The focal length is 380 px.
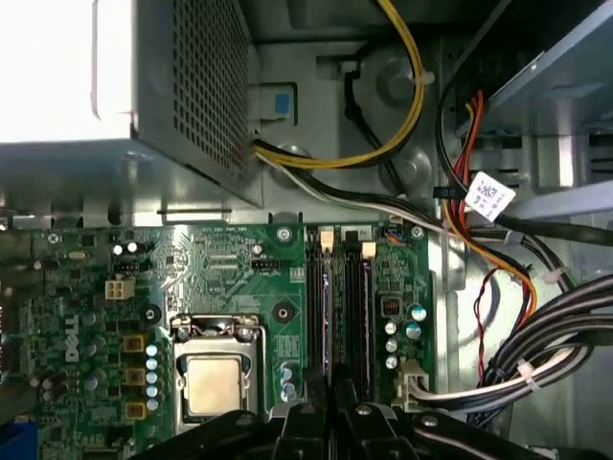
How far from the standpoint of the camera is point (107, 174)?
106 millimetres

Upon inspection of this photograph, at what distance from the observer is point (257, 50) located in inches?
8.84

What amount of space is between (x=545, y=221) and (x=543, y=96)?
59 mm

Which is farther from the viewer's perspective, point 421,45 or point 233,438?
point 421,45

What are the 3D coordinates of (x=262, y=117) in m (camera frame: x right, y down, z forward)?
(-0.024, -0.068, 0.223)

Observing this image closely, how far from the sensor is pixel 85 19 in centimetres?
7.1

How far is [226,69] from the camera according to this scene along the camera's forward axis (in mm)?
144

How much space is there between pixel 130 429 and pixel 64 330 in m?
0.068

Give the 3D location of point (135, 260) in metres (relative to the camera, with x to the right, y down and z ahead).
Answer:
(-0.095, 0.015, 0.214)

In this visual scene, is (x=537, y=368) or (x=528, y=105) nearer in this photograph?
(x=537, y=368)

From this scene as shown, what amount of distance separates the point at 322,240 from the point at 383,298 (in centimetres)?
4.5

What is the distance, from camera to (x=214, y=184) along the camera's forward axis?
127 millimetres

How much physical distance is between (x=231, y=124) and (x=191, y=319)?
11.2 cm

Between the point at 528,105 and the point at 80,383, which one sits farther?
the point at 80,383

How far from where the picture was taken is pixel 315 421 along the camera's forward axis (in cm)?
10.5

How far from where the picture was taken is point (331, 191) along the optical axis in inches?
8.13

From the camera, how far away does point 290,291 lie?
209 mm

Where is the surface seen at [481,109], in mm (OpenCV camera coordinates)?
(78, -55, 166)

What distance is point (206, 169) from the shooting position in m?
0.115

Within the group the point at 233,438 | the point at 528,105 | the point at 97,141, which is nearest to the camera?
the point at 97,141

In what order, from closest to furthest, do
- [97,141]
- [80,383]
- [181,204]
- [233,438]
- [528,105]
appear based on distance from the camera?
[97,141] → [233,438] → [528,105] → [181,204] → [80,383]

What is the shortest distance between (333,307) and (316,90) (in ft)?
0.409

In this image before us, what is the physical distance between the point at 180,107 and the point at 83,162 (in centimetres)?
2.6
